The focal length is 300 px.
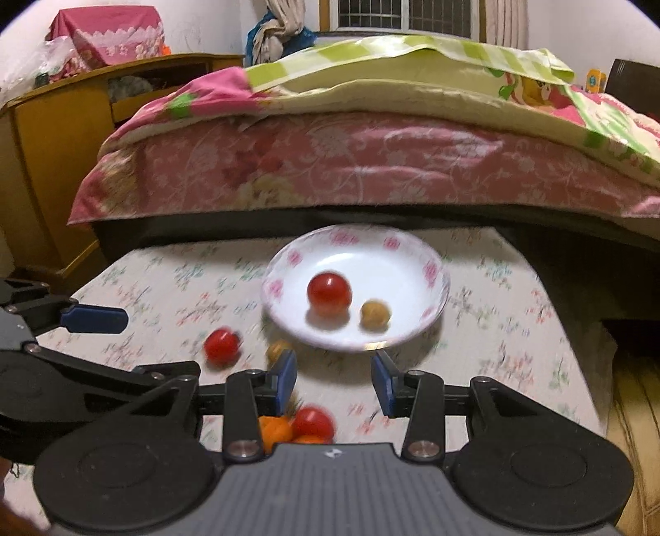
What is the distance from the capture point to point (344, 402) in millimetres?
235

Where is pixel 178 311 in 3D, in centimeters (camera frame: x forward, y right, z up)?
(32.3, -17.6, -2.7)

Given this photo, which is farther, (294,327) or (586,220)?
(586,220)

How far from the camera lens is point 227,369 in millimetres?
264

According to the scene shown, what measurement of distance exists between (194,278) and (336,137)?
0.800 ft

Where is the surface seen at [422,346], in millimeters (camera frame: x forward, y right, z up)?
(271, 82, -53)

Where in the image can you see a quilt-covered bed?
(371, 136)

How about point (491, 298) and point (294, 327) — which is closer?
point (294, 327)

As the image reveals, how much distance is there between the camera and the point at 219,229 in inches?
16.12

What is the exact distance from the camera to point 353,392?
0.794 feet

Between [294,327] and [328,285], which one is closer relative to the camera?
[294,327]

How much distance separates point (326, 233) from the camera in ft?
1.196

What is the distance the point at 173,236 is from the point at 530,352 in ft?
1.603

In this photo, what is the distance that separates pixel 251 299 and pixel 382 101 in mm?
274

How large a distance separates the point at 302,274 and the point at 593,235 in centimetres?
41.7

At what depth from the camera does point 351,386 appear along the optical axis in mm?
246

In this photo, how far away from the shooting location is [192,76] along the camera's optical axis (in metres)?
1.084

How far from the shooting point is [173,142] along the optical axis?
0.360m
